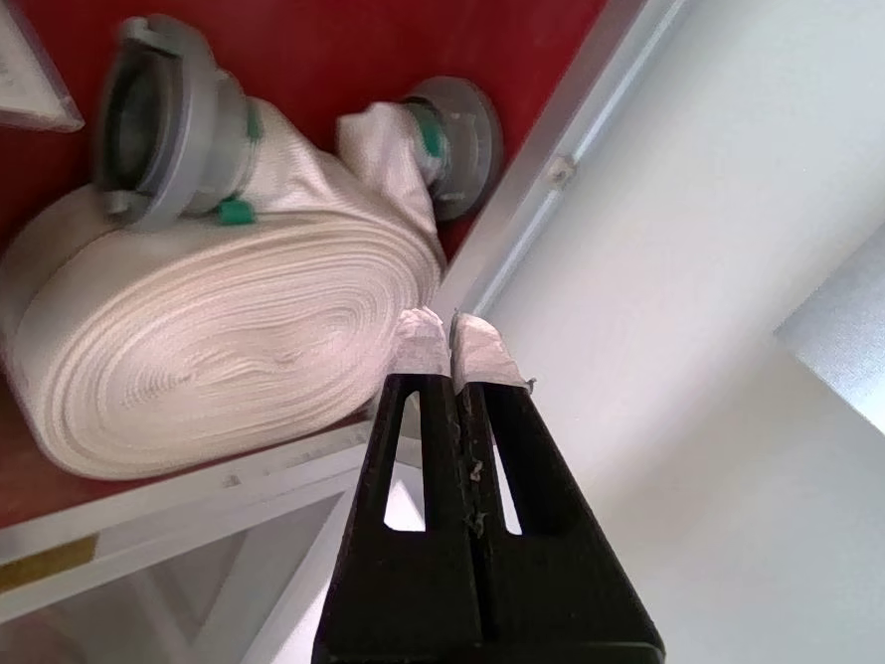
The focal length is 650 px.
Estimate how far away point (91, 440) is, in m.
0.38
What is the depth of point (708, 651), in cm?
45.8
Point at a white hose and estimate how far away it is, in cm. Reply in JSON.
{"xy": [197, 338], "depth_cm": 39.0}
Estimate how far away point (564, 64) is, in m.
0.44
